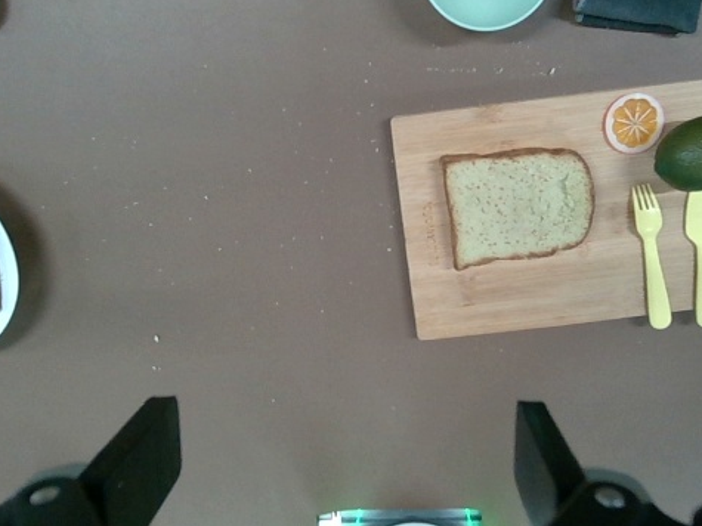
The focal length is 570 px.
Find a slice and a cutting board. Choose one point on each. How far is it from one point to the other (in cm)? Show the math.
Slice: at (516, 203), depth ≈ 55.4 cm
Cutting board: at (591, 281), depth ≈ 59.2 cm
Gap across the image ≈ 11.9 cm
Depth gap = 59.2 - 55.4 = 3.8 cm
Total distance = √(gap across the image² + depth gap²) = √(11.9² + 3.8²) = 12.5 cm
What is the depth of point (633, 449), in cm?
65.6
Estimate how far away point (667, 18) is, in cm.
52.0
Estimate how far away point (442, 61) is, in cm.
55.5
